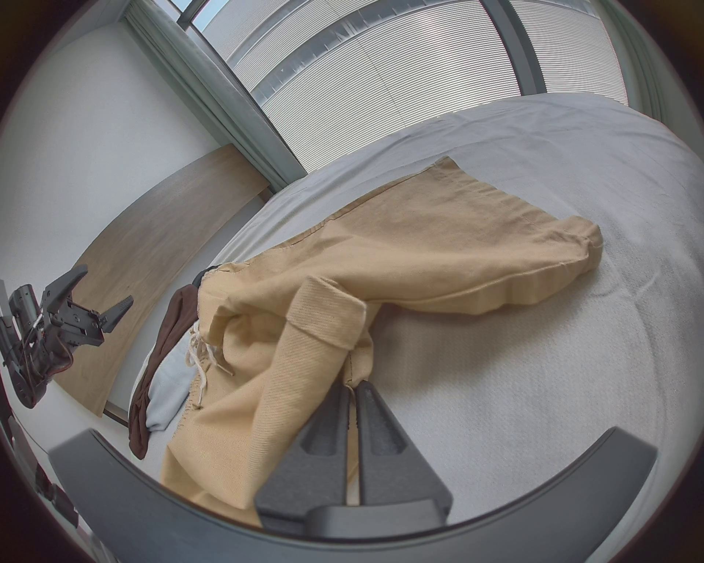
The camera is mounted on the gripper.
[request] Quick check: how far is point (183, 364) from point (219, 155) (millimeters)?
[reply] 1175 mm
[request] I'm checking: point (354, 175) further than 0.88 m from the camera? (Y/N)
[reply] N
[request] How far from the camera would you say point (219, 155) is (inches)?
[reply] 32.9 in
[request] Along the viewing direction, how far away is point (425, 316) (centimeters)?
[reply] 11.3 cm
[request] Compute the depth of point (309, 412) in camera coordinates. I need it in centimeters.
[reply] 6.3 cm
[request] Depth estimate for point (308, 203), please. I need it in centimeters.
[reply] 45.5 cm
